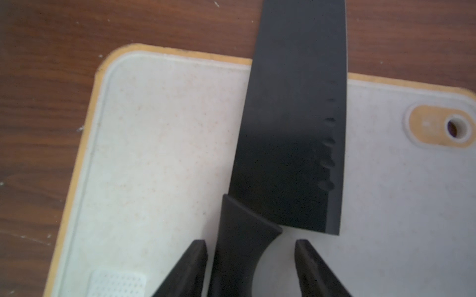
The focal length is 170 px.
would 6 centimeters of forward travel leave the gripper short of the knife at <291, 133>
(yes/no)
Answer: no
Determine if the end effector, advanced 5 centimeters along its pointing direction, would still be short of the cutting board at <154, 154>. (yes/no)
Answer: no
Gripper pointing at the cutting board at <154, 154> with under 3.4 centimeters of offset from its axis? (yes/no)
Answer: no
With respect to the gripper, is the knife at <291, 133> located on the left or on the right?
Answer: right
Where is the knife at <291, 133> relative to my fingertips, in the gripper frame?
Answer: 2.8 centimeters to the right; 5.1 centimeters up; 3.2 centimeters forward
